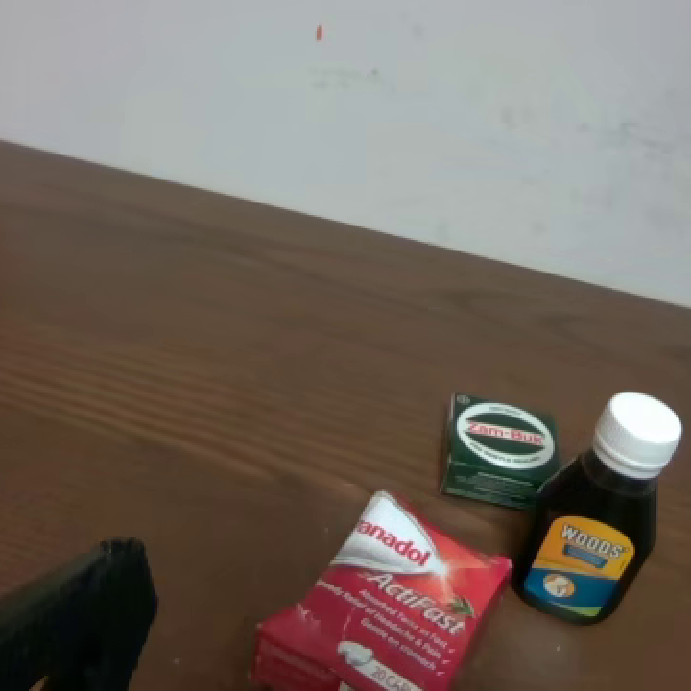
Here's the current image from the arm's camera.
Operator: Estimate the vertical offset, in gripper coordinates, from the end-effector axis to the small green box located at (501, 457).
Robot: It's 12.8 centimeters down in the gripper's frame.
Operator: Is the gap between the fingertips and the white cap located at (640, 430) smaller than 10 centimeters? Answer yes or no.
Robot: No.
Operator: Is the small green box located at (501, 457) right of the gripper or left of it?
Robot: The answer is right.
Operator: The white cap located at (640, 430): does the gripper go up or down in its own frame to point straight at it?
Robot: Move down.
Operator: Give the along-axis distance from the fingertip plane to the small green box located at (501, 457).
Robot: 20.3 centimeters or so.
